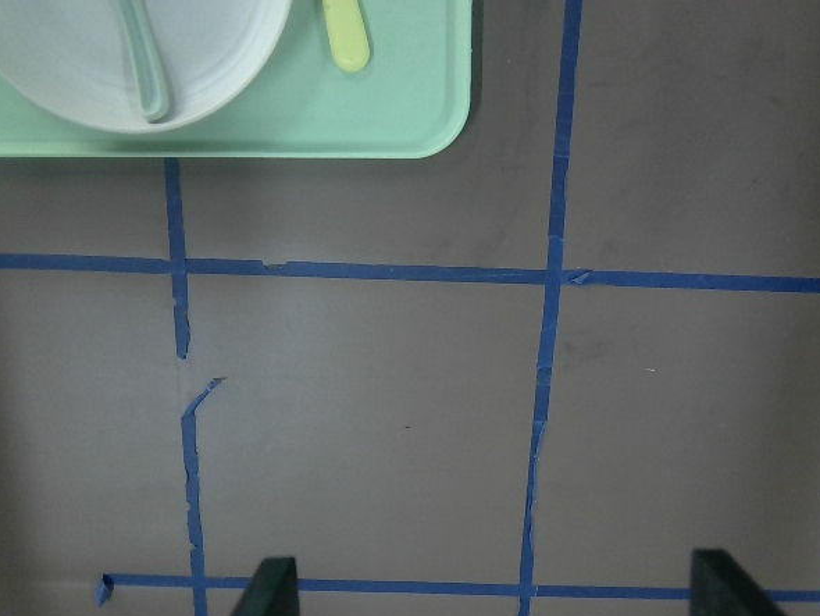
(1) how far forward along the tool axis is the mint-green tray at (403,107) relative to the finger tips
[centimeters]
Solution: 25.0 cm
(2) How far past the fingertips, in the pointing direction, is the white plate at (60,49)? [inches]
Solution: 9.5 in
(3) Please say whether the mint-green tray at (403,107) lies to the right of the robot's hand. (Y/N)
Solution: N
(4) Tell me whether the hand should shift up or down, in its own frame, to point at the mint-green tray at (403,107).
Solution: up
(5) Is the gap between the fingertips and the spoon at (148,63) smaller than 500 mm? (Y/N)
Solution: Y
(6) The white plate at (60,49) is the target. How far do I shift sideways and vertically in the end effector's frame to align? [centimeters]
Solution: 24.1 cm left, then 20.4 cm up
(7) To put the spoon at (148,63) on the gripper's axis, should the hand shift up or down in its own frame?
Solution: up
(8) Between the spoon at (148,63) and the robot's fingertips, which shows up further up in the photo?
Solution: the spoon at (148,63)
